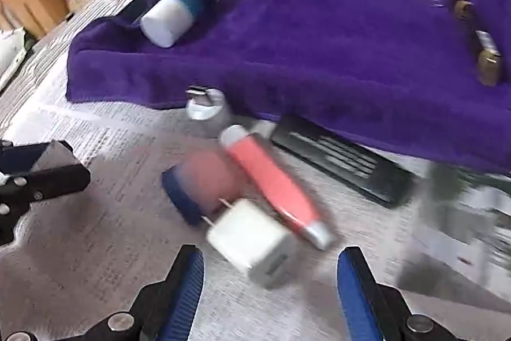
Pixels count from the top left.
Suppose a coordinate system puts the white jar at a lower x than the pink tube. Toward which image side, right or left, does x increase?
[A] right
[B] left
[A] right
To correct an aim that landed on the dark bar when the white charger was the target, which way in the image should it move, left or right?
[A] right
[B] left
[B] left
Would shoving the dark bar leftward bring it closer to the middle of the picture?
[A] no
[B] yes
[B] yes
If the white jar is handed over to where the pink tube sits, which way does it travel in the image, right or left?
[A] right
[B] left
[A] right
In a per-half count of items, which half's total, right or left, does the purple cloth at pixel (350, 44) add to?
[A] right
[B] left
[A] right
